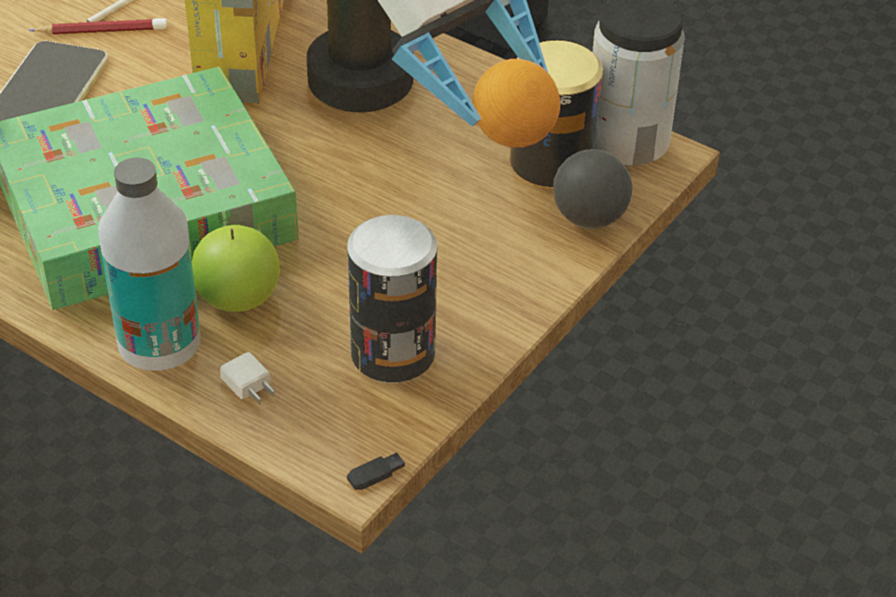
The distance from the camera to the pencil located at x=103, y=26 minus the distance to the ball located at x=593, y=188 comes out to 23 cm.
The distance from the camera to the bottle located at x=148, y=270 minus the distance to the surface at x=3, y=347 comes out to -127 cm.
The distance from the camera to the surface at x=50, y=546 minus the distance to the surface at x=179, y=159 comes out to 84 cm.
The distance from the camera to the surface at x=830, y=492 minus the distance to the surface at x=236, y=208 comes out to 97 cm.
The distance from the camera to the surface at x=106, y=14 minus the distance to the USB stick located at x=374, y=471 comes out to 41 cm.
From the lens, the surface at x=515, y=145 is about 124 cm away.
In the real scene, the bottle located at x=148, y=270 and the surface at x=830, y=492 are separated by 136 cm, point to point.
